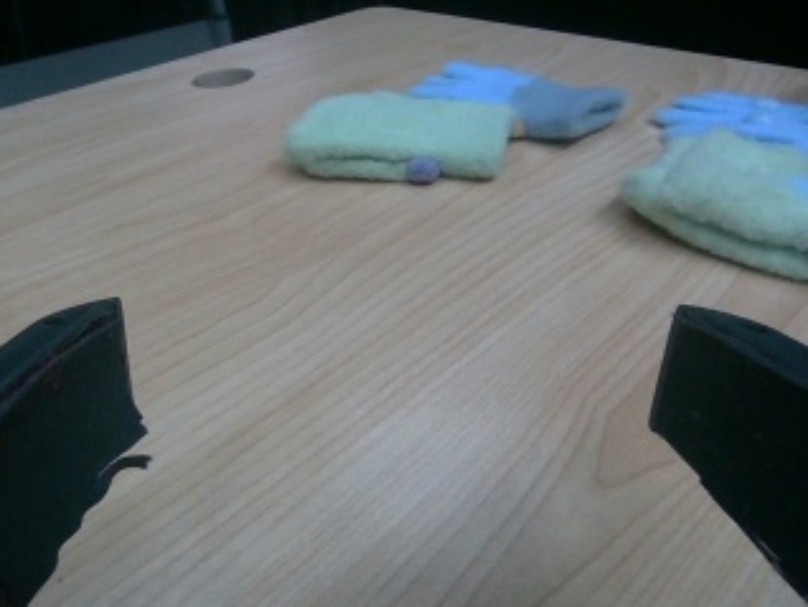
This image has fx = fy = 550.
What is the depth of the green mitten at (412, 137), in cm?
27.2
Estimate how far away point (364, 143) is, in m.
0.270
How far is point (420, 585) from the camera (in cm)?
12.5
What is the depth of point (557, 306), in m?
0.195
